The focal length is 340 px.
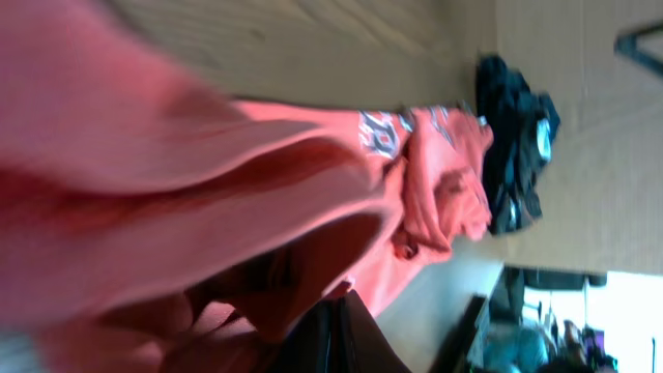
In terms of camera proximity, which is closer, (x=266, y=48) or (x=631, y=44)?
(x=266, y=48)

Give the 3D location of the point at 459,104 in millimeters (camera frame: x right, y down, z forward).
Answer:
(199, -131, 533)

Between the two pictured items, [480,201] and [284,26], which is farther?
[480,201]

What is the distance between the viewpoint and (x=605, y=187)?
74.8 centimetres

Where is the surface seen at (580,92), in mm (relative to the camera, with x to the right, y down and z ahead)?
(545, -207, 736)

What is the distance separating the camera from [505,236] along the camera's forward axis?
90.0cm

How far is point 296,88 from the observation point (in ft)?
0.709

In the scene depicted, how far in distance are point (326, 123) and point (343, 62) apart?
0.202 ft

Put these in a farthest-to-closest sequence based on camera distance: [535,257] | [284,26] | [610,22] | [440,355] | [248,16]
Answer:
[535,257]
[610,22]
[440,355]
[284,26]
[248,16]

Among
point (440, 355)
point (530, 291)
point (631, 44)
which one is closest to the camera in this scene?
point (631, 44)

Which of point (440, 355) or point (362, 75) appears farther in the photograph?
point (440, 355)

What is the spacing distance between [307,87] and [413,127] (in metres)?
0.133

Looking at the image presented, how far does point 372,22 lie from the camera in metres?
0.302

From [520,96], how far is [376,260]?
492 mm

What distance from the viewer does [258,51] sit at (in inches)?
7.47

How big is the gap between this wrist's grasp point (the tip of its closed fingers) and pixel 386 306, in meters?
0.243

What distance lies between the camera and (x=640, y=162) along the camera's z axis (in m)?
0.705

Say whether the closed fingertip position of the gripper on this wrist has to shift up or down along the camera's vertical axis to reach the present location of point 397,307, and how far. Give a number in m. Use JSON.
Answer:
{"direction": "down", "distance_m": 0.087}

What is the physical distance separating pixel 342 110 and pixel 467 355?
385mm

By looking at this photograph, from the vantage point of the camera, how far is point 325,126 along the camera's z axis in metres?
0.231

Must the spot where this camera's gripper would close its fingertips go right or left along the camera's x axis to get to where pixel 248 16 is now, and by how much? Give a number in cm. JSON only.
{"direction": "left", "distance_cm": 4.6}

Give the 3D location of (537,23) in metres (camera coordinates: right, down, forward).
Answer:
(0.462, -0.371, 0.758)

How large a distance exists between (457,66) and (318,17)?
1.204ft

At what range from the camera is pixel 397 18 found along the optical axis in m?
0.344

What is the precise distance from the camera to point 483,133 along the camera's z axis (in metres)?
0.478

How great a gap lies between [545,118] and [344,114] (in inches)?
19.87

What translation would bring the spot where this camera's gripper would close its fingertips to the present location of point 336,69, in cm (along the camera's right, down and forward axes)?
(0.3, -12.1, 15.8)
